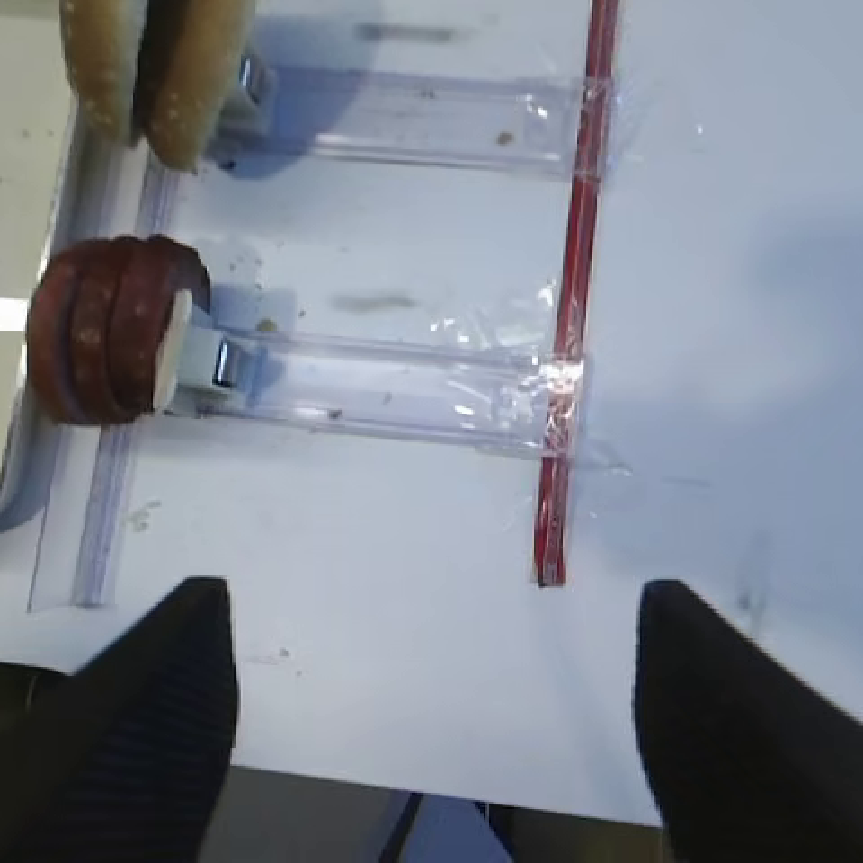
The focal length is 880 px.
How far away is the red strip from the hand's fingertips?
The red strip is 20.4 centimeters away.
